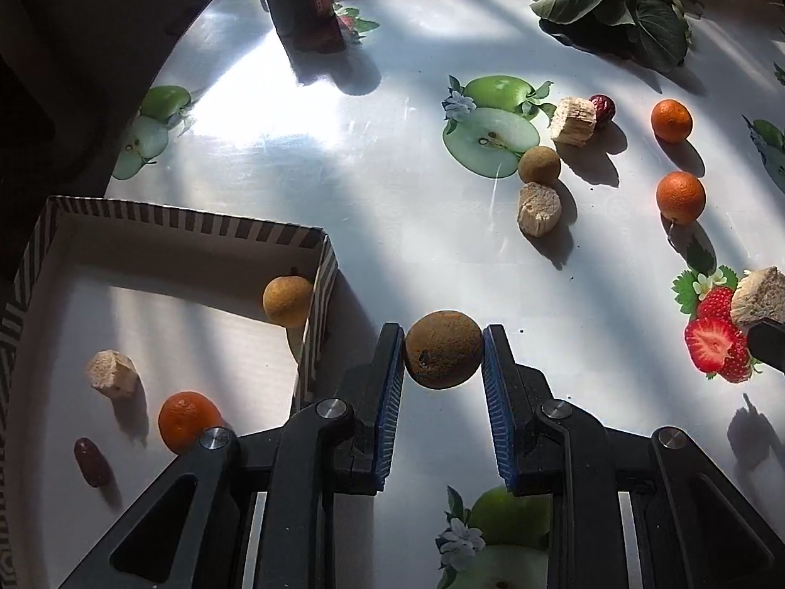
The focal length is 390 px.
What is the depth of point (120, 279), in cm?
18.1
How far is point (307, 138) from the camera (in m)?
0.24
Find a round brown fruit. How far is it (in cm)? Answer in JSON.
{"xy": [444, 346], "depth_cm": 11.2}
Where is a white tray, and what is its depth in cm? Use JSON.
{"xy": [164, 286], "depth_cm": 18.3}
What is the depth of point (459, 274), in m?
0.20
